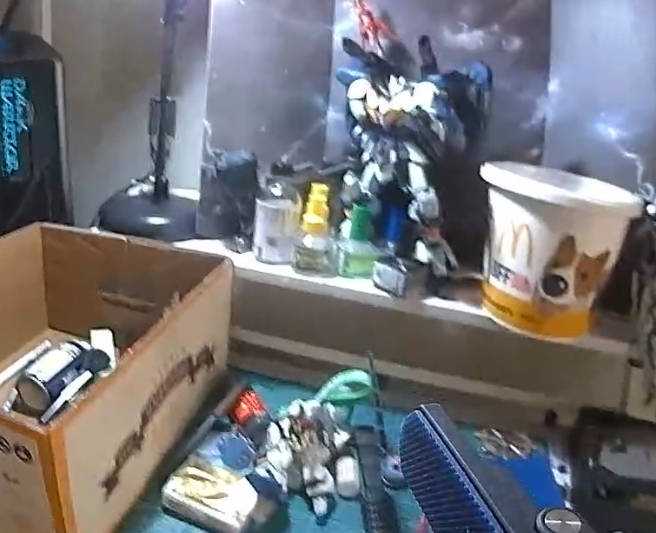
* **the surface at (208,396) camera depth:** 22.1 inches
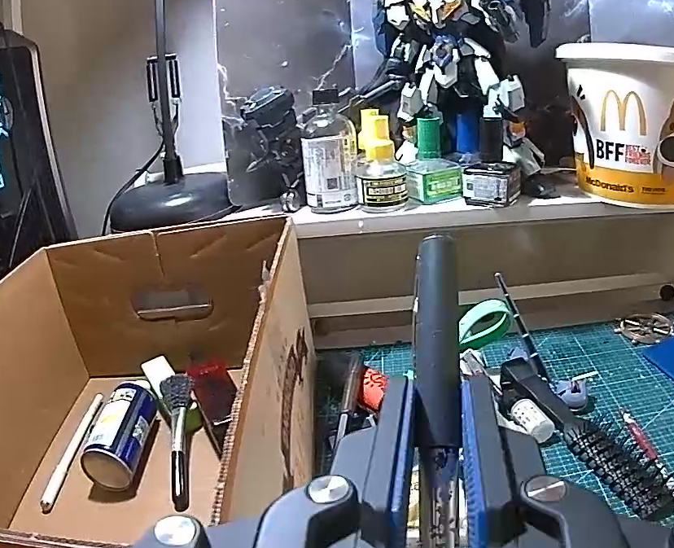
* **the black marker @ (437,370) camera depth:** 4.7 inches
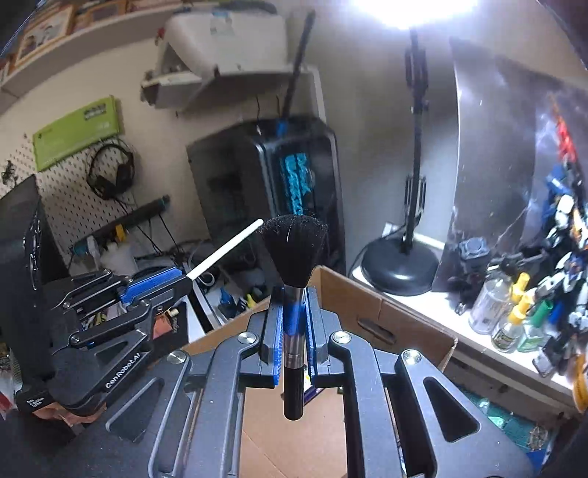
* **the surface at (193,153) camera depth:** 23.8 inches
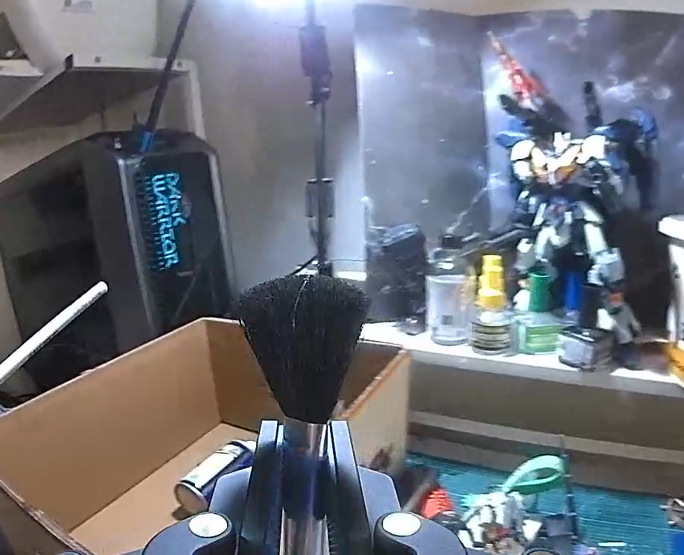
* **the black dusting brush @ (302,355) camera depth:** 3.7 inches
